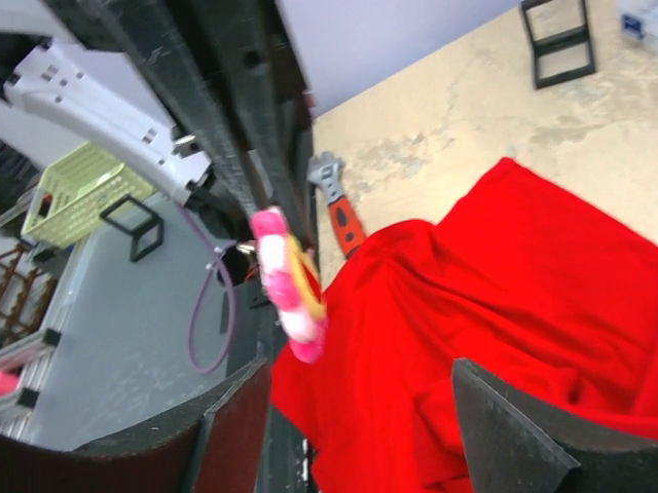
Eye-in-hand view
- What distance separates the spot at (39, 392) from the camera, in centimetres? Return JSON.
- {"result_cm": 75}
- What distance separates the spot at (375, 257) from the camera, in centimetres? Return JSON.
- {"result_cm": 50}
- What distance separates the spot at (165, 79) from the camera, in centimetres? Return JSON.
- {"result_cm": 19}
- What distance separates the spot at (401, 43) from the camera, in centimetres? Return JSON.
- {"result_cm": 70}
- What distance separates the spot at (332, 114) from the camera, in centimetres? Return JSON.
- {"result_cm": 76}
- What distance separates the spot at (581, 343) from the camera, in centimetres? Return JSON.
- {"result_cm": 34}
